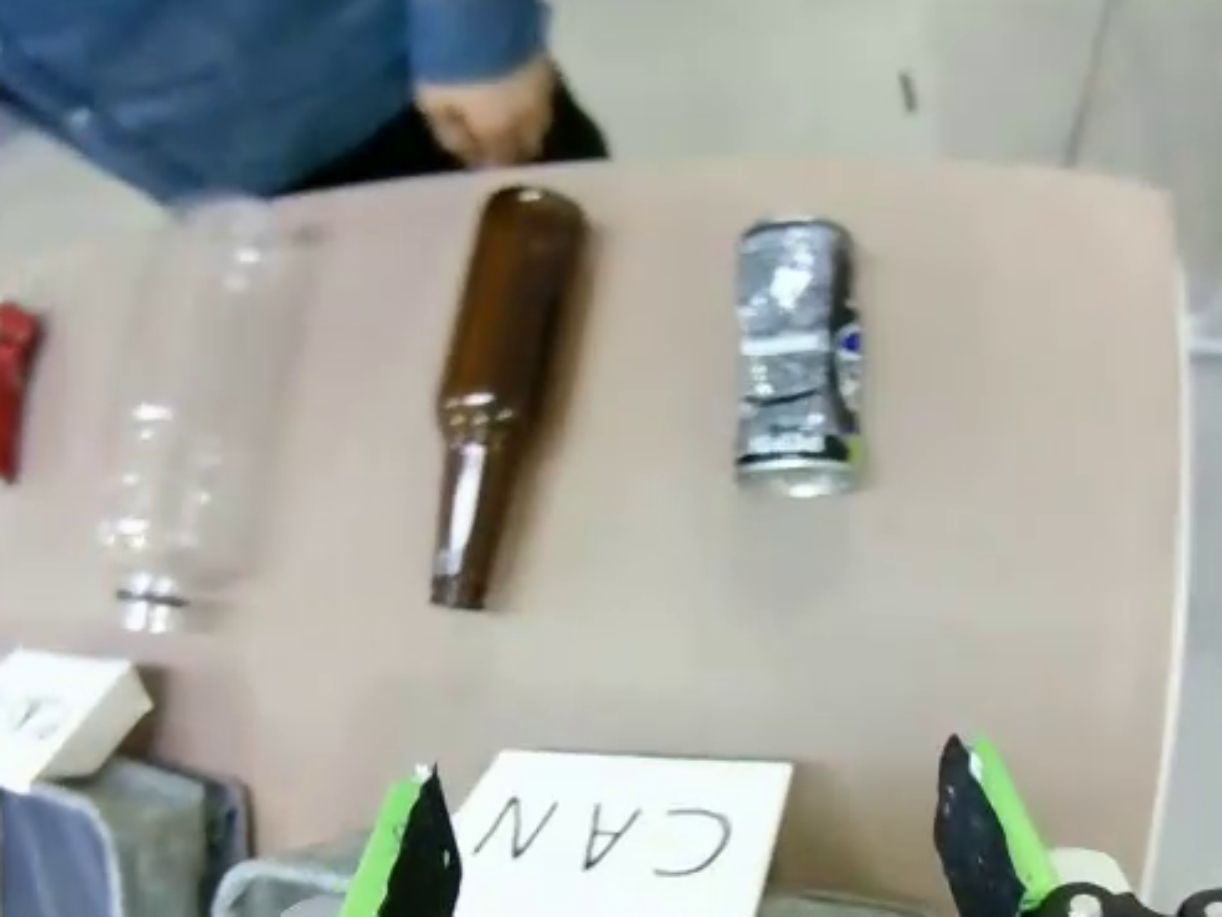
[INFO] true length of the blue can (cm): 12
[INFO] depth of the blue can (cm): 35
